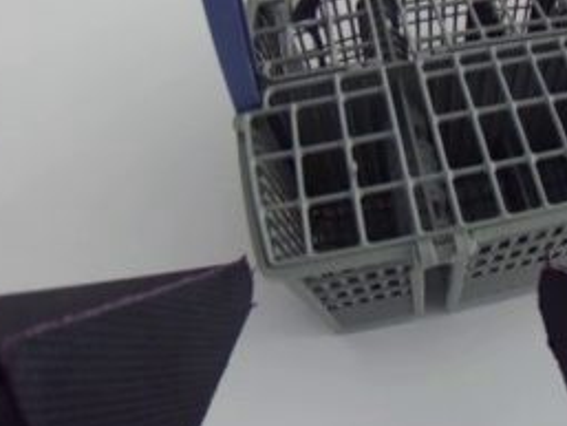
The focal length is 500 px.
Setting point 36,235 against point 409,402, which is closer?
point 409,402

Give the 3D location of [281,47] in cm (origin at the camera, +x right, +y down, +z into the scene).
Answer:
(-0.2, -6.7, 19.7)

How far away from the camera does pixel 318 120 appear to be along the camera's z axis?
0.591 ft

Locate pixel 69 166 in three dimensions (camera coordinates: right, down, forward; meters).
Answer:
(-0.167, -0.030, 0.362)

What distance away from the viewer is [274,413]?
25.4cm

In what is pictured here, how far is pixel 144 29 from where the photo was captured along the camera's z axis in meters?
0.407

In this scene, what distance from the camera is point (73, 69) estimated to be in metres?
0.409

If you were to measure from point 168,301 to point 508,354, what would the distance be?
0.693ft

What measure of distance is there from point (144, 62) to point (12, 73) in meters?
0.169

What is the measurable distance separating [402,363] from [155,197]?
0.617 ft

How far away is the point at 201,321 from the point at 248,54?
0.320 feet

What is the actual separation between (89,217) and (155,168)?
0.197 ft

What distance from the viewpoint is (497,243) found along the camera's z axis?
16.6cm

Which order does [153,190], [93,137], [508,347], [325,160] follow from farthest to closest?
[93,137]
[153,190]
[508,347]
[325,160]

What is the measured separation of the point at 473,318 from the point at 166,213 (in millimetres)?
198

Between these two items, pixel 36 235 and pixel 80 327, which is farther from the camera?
pixel 36 235

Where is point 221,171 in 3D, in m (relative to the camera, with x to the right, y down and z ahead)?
(-0.041, -0.026, 0.324)

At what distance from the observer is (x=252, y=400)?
26.0 cm

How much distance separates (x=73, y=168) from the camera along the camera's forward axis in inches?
14.16

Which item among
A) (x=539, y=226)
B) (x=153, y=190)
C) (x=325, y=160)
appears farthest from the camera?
(x=153, y=190)

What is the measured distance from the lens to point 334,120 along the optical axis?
179 mm

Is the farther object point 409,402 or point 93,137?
point 93,137

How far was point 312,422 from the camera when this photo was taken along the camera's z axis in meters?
0.247
